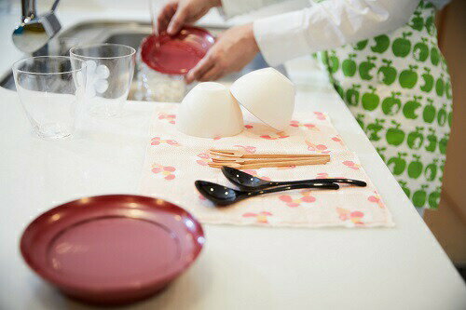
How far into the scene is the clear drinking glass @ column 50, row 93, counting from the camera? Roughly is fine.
1.07 m.
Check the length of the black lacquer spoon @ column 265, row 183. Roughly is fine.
0.18 m.
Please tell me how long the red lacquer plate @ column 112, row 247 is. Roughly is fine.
0.19 m.
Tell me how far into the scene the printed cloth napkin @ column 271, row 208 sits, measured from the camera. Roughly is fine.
0.95 m.
